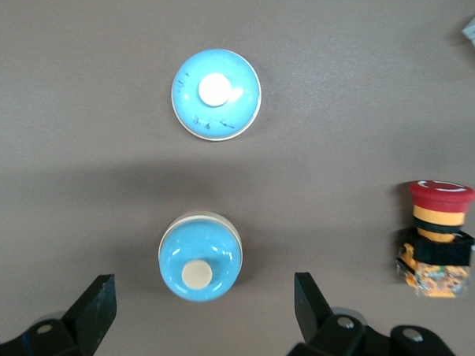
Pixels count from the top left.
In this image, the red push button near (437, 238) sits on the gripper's right.
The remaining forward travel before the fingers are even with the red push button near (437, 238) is 4.1 cm.
